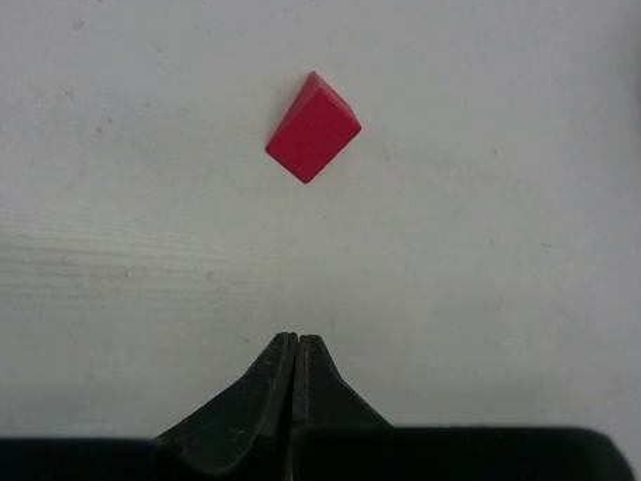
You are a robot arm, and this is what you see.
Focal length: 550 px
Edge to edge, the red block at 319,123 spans 1.7 inches.
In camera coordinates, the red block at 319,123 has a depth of 10.6 inches.
